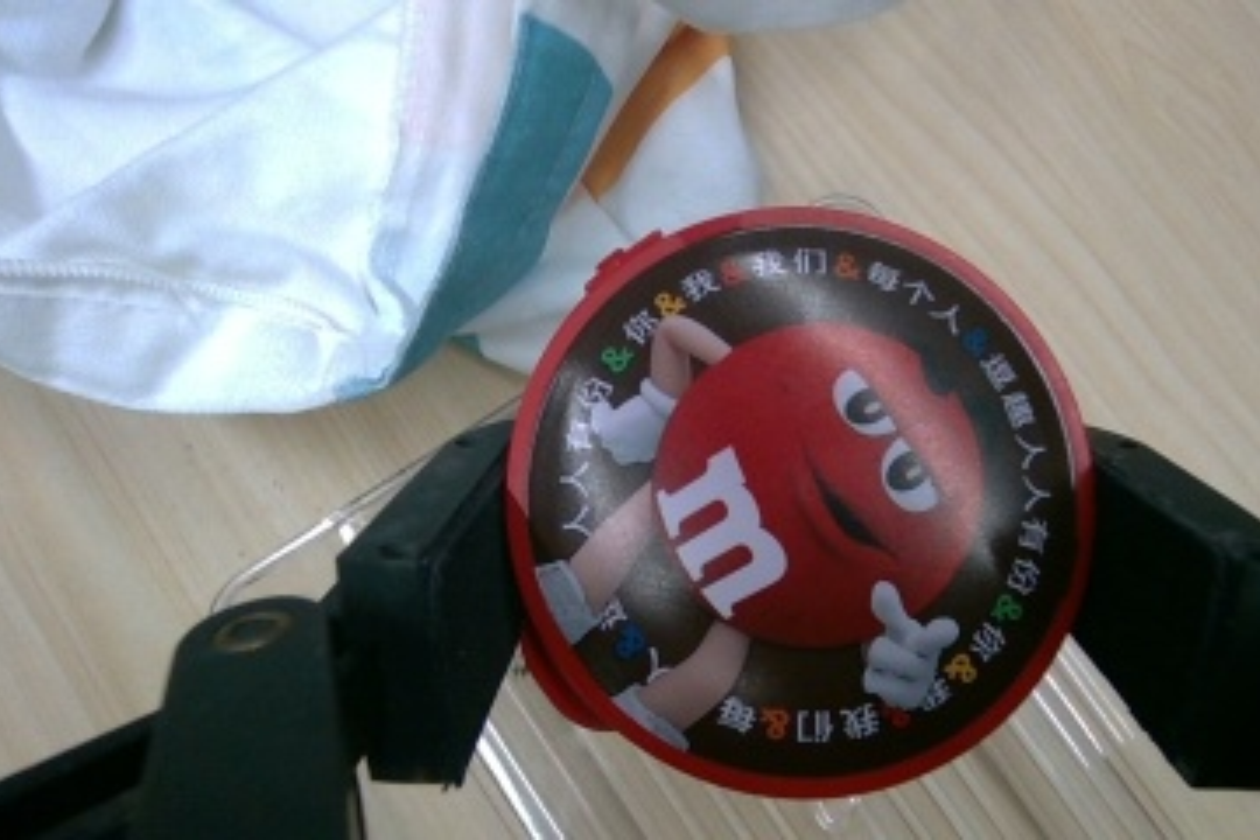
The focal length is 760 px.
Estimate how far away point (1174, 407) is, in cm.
24.9
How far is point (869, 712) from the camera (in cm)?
7.8
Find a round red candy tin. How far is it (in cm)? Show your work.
Location: (796, 502)
Edge pixels: (799, 208), (799, 796)
Span in the image = 796 - 208 = 588 px
Physical span ~ 6.1 cm
Depth = focal length * physical span / span in the image = 760 * 6.1 / 588 = 7.9 cm
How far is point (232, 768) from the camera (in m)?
0.049
